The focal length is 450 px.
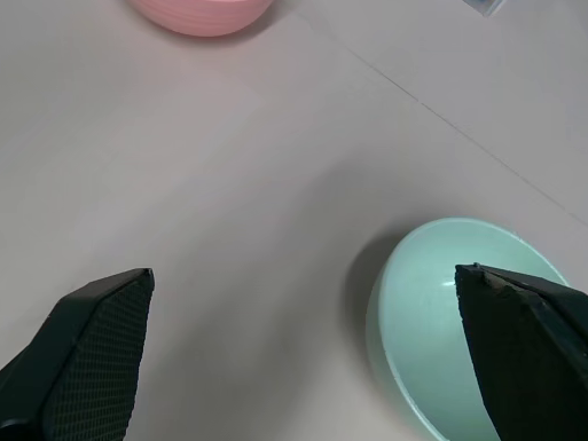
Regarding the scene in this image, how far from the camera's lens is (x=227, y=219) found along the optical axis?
0.276 m

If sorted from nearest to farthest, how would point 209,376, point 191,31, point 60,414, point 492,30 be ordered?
1. point 60,414
2. point 209,376
3. point 191,31
4. point 492,30

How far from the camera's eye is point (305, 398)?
243 mm

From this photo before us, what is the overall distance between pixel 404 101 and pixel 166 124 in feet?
0.670

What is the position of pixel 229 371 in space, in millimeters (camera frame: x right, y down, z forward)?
(-34, 80, 235)

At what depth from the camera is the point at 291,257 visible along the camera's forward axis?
0.918 feet

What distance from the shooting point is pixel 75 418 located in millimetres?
61

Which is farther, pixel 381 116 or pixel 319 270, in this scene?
pixel 381 116

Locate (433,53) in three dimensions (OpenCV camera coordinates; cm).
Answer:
(13.3, -15.9, 44.1)

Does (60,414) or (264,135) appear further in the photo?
(264,135)

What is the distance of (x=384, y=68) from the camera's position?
0.401 m

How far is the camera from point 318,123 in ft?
1.117

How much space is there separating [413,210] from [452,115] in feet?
0.404

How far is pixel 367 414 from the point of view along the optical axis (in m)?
0.251

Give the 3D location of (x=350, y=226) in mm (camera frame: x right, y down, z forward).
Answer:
(37, 4, 306)

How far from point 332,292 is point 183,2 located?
0.203 metres

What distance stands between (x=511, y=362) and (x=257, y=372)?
18.1cm

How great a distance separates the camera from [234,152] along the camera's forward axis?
30.1 centimetres

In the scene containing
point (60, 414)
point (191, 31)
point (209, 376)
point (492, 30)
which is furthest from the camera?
point (492, 30)

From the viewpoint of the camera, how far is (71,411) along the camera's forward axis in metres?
0.060

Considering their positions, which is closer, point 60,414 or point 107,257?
point 60,414

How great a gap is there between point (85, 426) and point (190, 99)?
273 mm
